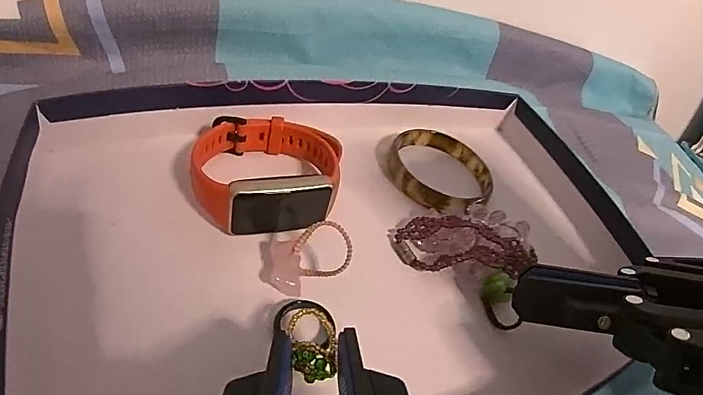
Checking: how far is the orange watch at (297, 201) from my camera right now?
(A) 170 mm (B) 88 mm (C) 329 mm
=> (A) 170 mm
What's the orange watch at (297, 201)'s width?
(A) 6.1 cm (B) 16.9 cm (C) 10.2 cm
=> (A) 6.1 cm
